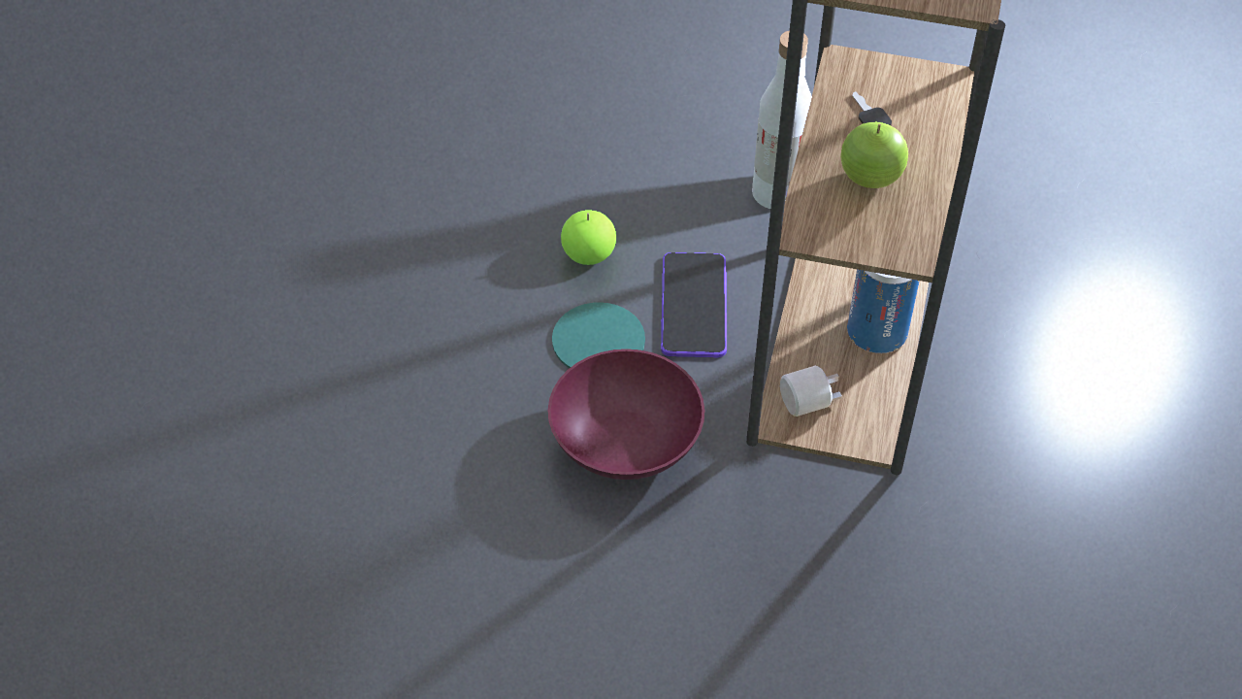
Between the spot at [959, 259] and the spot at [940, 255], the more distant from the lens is the spot at [959, 259].
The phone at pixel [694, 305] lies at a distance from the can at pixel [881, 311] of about 0.22 m.
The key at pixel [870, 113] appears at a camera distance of 1.62 m.
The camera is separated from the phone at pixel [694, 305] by 1.85 m.
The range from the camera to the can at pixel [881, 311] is 1.75 m.
